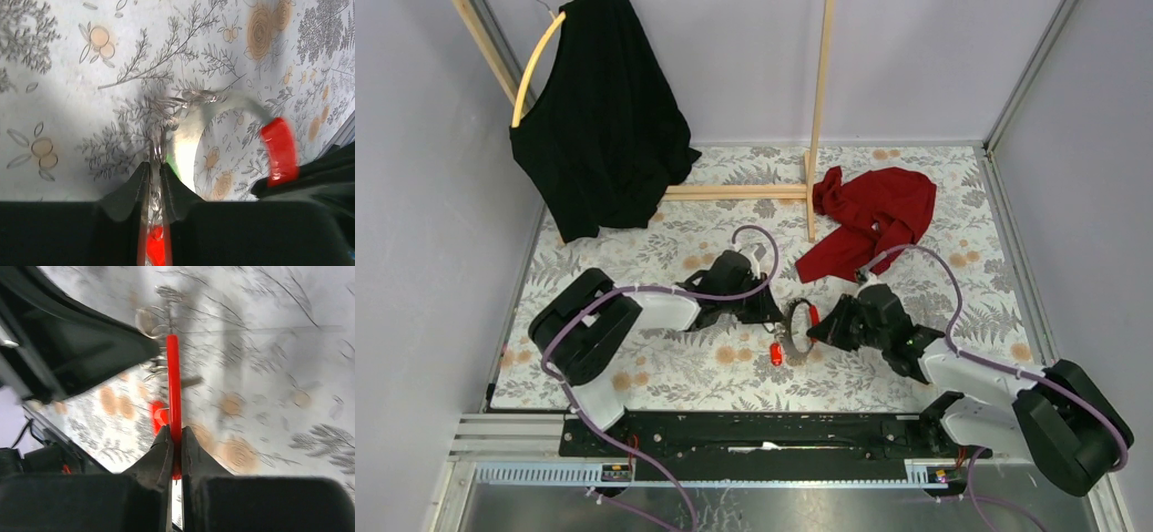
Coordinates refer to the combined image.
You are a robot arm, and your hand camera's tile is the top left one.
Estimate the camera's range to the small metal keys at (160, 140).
163 mm
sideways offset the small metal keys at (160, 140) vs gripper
right: 3 mm
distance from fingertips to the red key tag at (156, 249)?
74 mm
